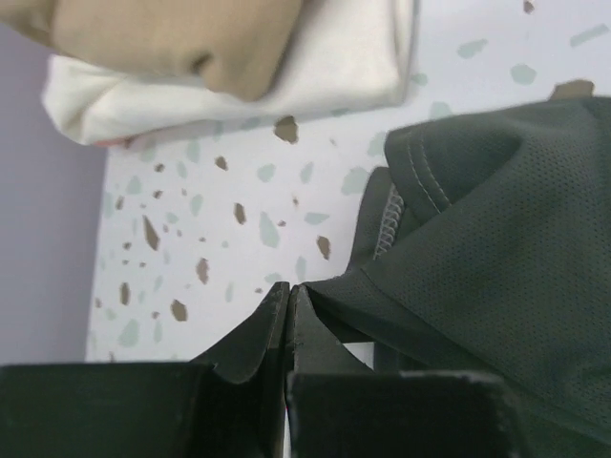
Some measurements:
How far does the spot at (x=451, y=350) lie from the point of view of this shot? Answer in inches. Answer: Roughly 4.9 in.
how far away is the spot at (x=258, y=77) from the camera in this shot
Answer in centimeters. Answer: I'd estimate 17.0 cm.
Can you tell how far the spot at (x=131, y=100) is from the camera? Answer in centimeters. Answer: Estimated at 22.9 cm.
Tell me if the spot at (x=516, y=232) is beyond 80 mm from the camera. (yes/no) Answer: Yes
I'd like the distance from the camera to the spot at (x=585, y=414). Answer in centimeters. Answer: About 10.8 cm from the camera.
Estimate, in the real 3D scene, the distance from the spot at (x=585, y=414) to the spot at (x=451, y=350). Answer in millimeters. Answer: They're about 40 mm apart.
